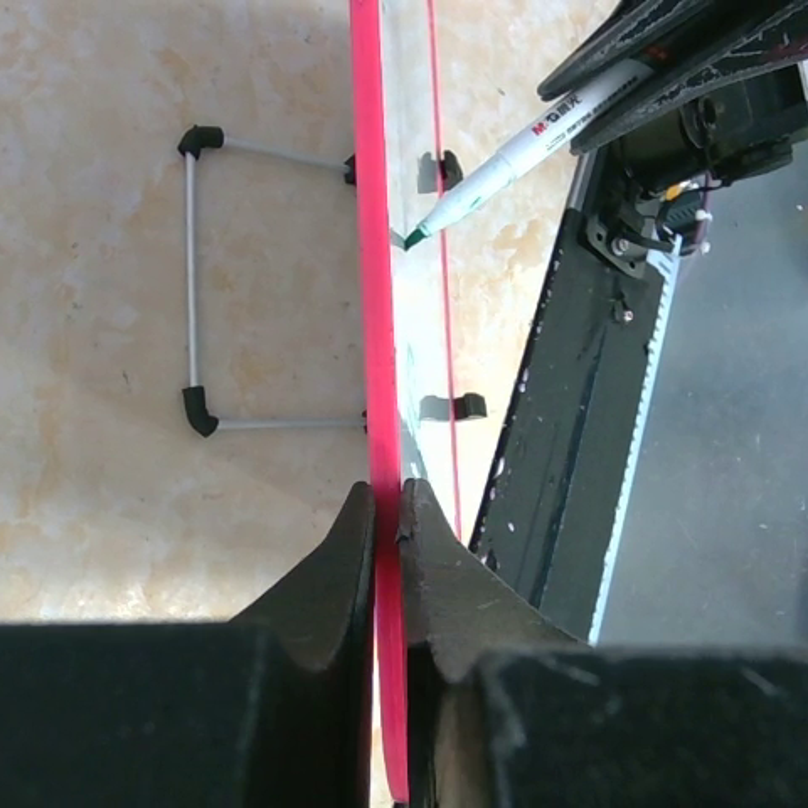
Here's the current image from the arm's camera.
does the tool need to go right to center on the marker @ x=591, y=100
yes
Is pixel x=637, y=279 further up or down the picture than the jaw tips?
up
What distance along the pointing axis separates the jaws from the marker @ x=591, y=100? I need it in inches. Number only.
4.0
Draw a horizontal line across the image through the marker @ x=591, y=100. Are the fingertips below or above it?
below
